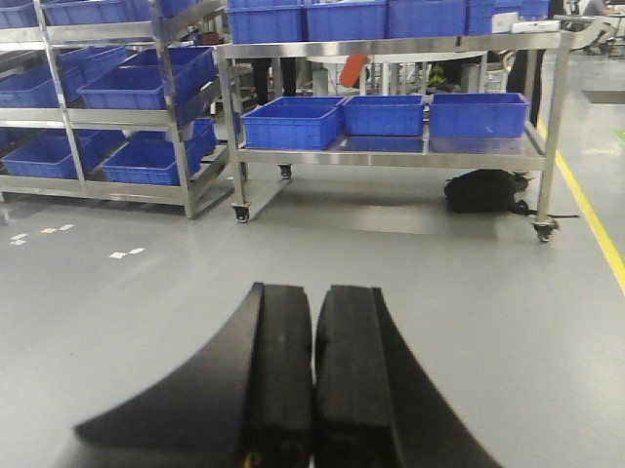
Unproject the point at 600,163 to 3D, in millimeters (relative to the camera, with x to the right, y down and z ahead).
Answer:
(1836, -316, 2992)

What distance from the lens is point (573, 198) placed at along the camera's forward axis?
249.2 cm

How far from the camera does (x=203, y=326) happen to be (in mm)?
1627

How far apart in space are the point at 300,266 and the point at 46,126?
1586mm

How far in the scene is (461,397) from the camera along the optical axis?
1279 millimetres

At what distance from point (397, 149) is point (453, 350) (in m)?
1.017

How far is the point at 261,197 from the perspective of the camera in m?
2.729

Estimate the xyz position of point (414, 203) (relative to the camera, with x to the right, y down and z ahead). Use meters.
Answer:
(0.593, -0.058, 2.536)

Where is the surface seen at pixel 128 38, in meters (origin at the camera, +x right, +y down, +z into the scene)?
(-0.798, -0.812, 2.230)

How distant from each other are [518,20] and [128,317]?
6.210ft

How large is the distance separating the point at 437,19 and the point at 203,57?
1.287 m

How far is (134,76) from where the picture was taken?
2630mm

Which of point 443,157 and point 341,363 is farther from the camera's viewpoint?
point 443,157

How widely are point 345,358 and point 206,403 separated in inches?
1.08

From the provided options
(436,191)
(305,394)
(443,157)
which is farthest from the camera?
(436,191)

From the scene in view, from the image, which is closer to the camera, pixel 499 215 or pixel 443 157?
pixel 443 157

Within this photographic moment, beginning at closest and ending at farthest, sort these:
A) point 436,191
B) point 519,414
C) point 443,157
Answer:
1. point 519,414
2. point 443,157
3. point 436,191

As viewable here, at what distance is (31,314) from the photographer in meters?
1.754

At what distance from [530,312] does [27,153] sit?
2736 mm

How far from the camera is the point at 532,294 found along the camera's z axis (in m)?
1.702

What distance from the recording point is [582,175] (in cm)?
281.6

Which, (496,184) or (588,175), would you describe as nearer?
(496,184)

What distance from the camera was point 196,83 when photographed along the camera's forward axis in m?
2.590
